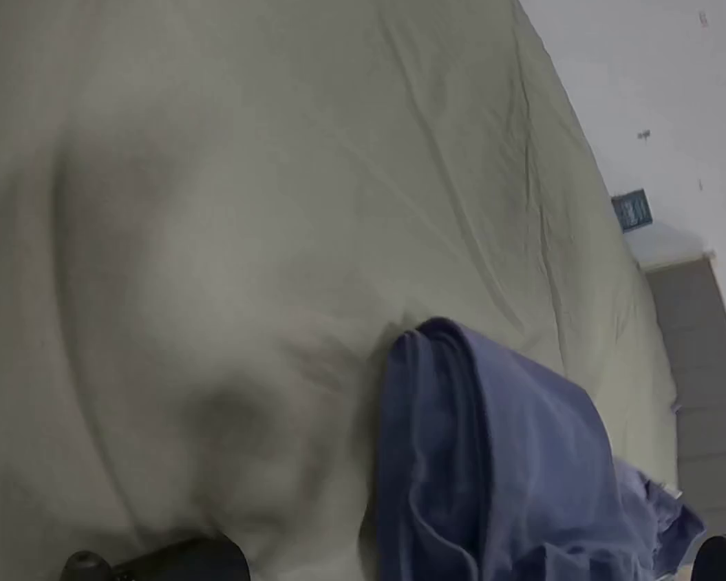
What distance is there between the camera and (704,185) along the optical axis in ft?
3.31

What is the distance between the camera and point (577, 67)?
0.92 m

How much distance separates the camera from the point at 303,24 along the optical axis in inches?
6.74

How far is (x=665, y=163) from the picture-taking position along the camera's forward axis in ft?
3.36

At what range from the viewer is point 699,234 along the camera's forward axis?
1166 mm

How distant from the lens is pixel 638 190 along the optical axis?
1147 millimetres

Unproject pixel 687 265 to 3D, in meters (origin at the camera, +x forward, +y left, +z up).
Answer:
(1.099, -1.173, 0.141)

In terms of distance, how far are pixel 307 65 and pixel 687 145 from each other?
4.493ft

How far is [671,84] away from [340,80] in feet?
3.98

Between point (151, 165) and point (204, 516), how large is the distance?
0.10m

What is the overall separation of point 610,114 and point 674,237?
654mm

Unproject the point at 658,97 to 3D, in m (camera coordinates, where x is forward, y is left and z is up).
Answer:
(0.871, -0.831, 0.644)

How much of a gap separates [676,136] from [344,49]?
1301mm

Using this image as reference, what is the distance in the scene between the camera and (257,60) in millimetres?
150

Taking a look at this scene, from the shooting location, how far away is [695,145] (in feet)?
3.03

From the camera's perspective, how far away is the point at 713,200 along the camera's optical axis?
103.3cm

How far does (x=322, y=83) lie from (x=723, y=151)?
4.729 feet

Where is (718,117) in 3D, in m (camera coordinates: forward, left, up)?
(0.811, -1.051, 0.627)
